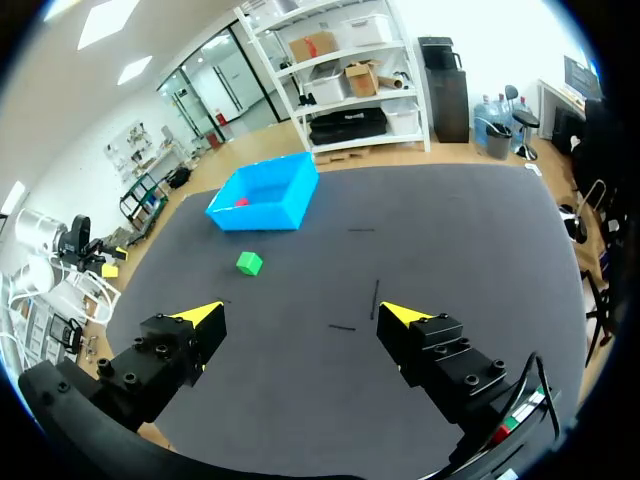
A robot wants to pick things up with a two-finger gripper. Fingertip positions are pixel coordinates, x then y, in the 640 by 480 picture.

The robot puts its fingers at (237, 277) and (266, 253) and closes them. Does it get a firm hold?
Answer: Yes

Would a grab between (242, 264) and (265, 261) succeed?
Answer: Yes

